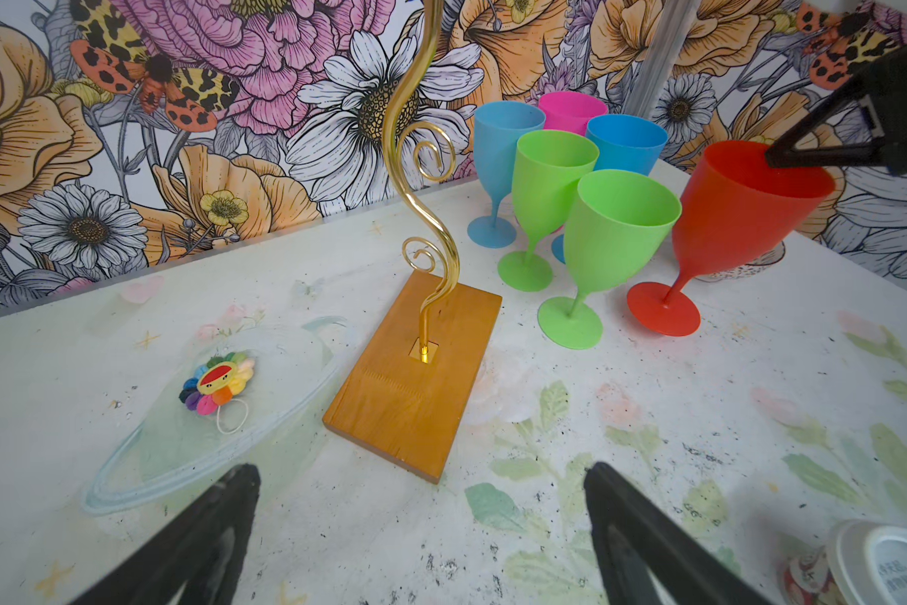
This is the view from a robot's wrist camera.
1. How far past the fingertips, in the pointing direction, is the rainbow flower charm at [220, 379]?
Approximately 219mm.
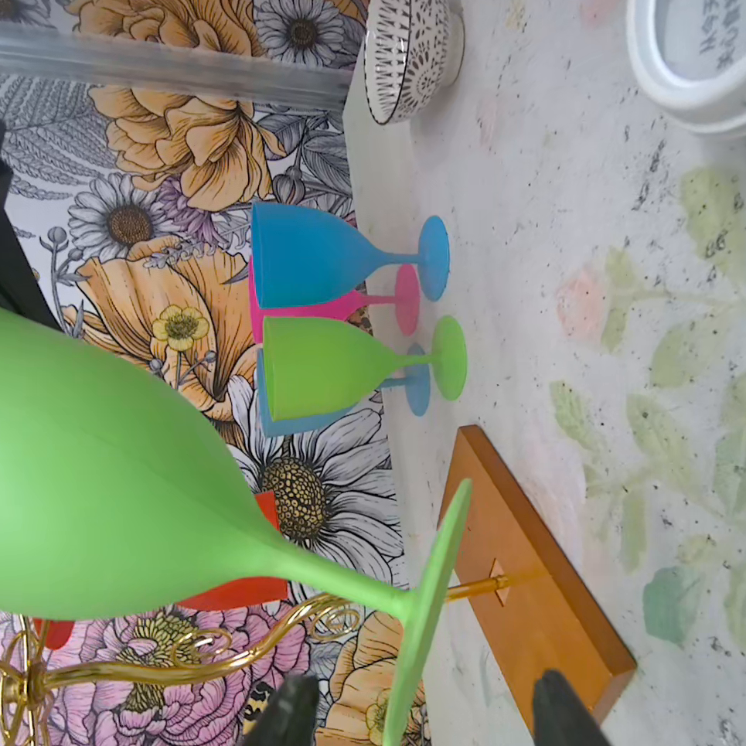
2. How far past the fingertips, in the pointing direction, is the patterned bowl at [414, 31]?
Approximately 385mm.
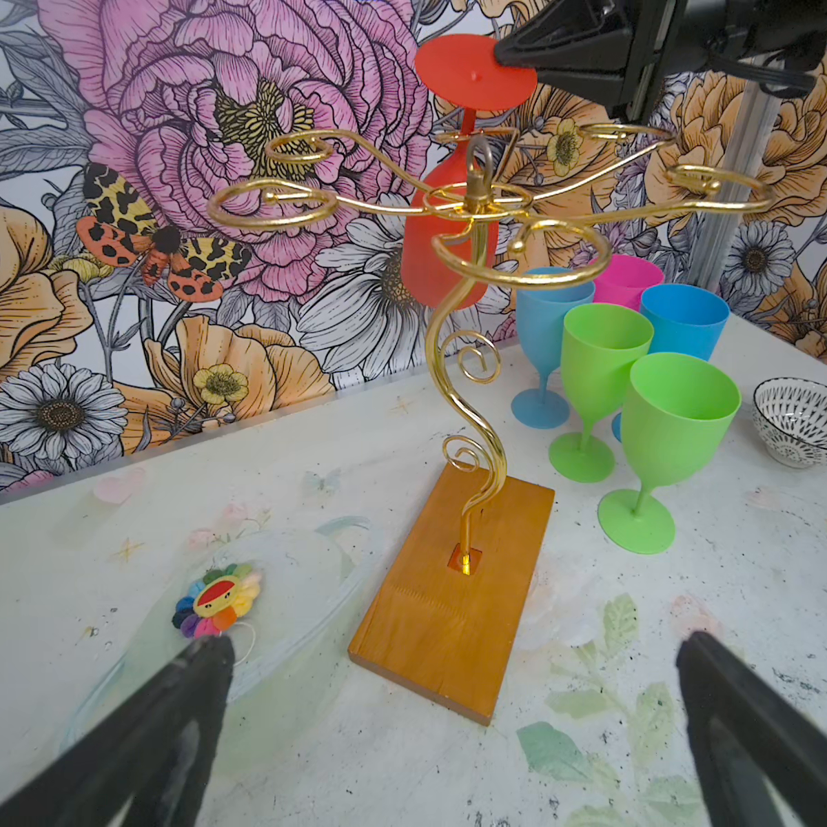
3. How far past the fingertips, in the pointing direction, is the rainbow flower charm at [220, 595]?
Approximately 233mm.
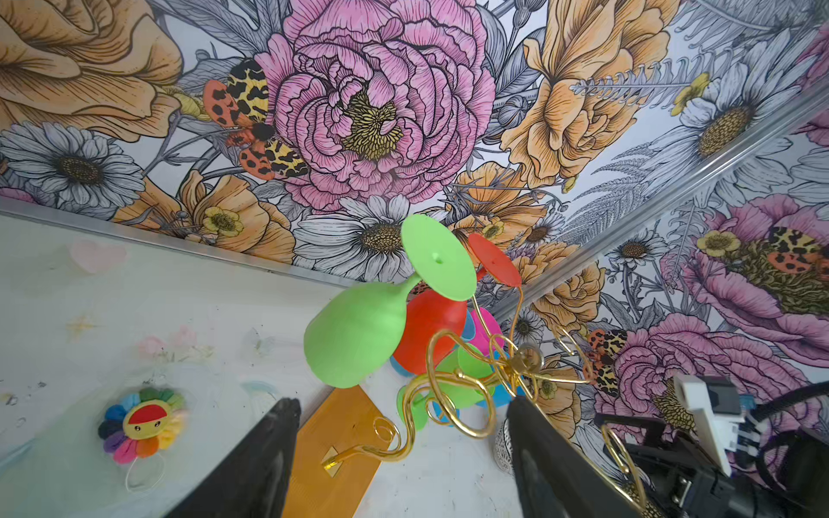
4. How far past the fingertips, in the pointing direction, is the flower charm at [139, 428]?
Approximately 134mm.
